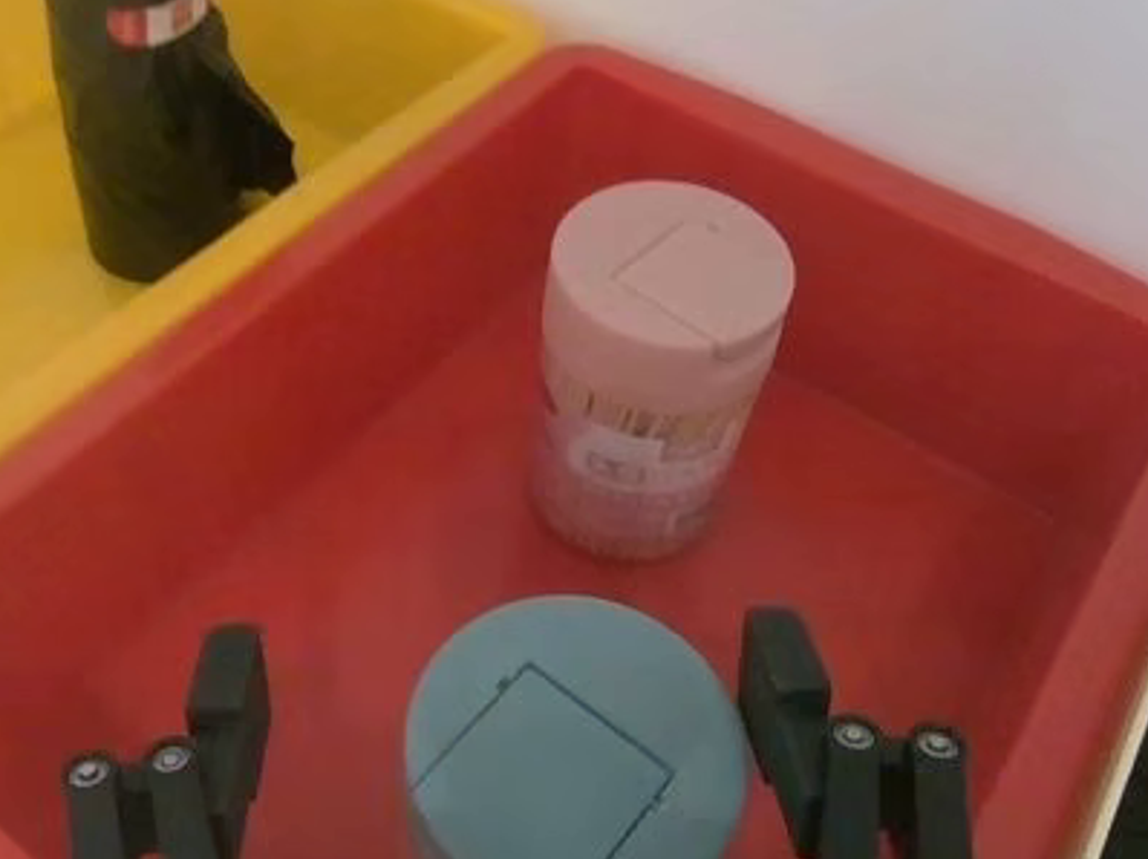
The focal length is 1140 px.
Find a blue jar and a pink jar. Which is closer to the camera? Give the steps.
Blue jar: at (566, 773), depth ~ 15.8 cm
Pink jar: at (661, 364), depth ~ 22.0 cm
Compare the depths: 15.8 < 22.0
Closer: blue jar
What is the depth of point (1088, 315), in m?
0.25
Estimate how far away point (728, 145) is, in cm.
28.4
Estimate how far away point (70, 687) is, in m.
0.24
